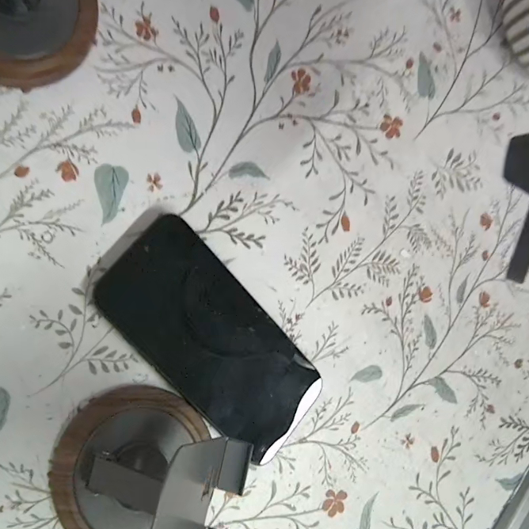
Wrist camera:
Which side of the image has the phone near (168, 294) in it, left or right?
left
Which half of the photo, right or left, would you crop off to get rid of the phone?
left
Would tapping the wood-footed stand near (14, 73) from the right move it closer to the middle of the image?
no
